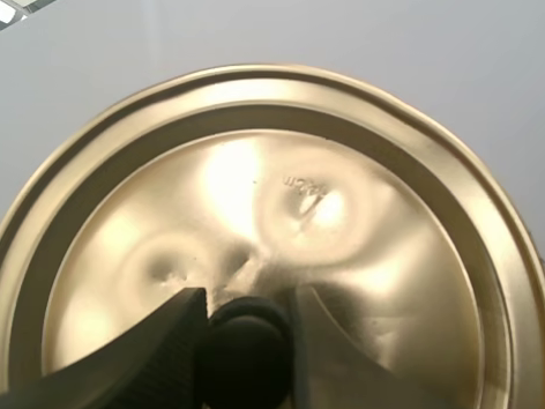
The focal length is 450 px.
[INFO] camera-to-point (520, 123) distance: 34 cm
[INFO] point (31, 117) camera range: 35 cm
[INFO] Distance (point (126, 16), point (157, 27)): 3 cm
[INFO] depth reading for point (454, 102): 34 cm
[INFO] estimated depth of point (157, 27): 37 cm
[INFO] d(point (454, 102), point (524, 39)): 8 cm
